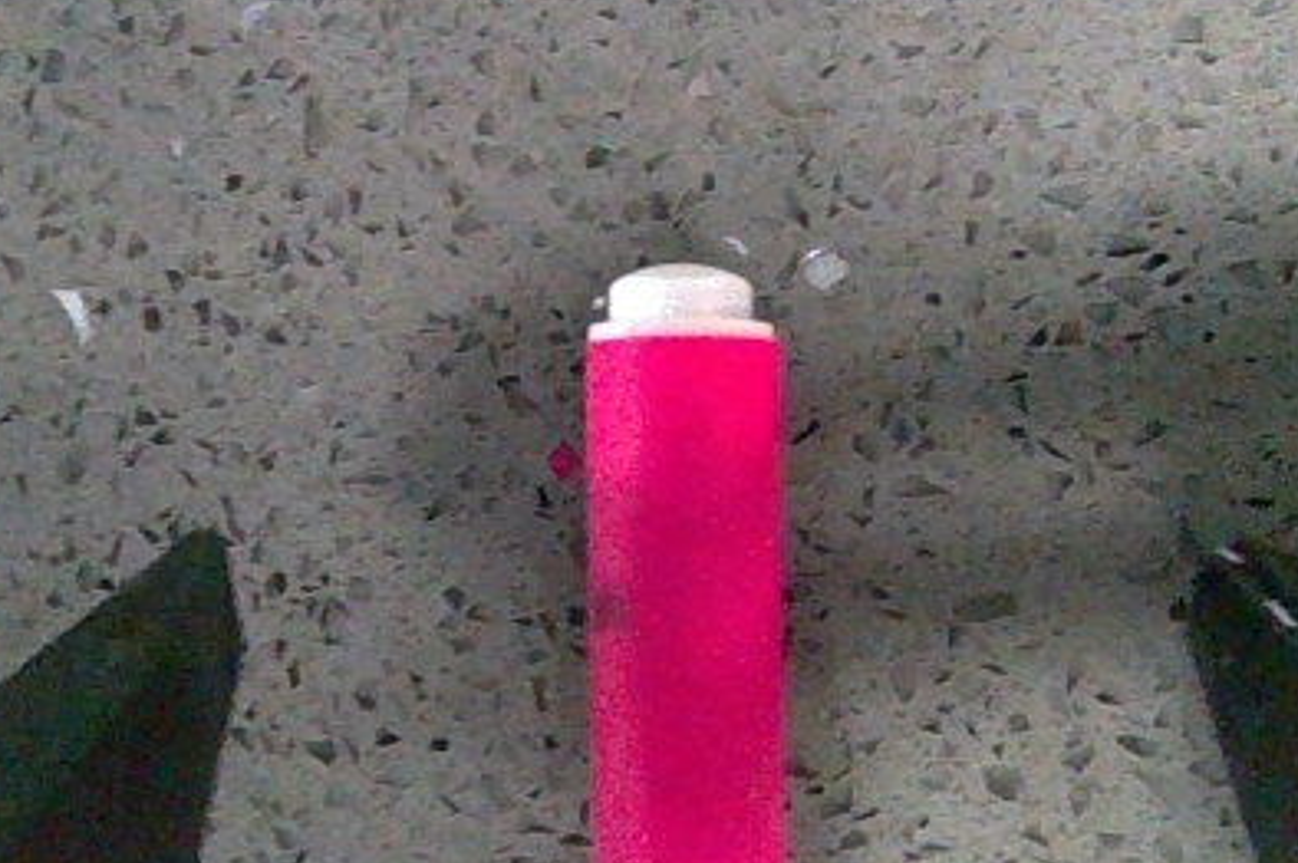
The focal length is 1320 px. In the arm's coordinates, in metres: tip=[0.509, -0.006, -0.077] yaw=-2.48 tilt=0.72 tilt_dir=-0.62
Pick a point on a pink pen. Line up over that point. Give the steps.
Pink pen: pixel (686, 383)
Spot straight below the gripper: (689, 577)
Error right in the image ≈ 0.000 m
Error up in the image ≈ 0.015 m
Image right, in the arm's axes = (cos(yaw), sin(yaw)) = (cos(-2.48), sin(-2.48)) = (-0.789, -0.614)
Image up, in the arm's axes = (-sin(yaw), cos(yaw)) = (0.614, -0.789)
Move = error right × image right + error up × image up = 0.000 × (-0.789, -0.614) + 0.015 × (0.614, -0.789) = (0.009, -0.012) m
Target = tip + move = (0.509, -0.006) + (0.009, -0.012) = (0.518, -0.018) m
Length of the move = √(0.009² + (-0.012)²) = 0.015 m
Already lined up (within 0.02 m)? 0.015 < 0.02, so yes
